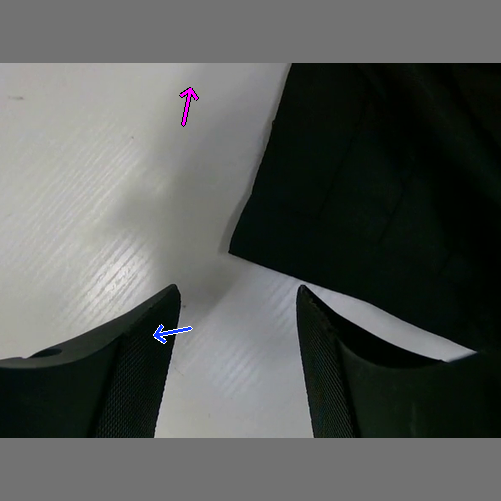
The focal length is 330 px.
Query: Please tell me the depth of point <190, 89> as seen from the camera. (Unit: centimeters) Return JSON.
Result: {"value_cm": 16.2}
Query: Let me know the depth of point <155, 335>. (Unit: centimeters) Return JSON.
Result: {"value_cm": 11.0}
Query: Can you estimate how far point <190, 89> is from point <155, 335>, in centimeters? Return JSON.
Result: {"value_cm": 11.9}
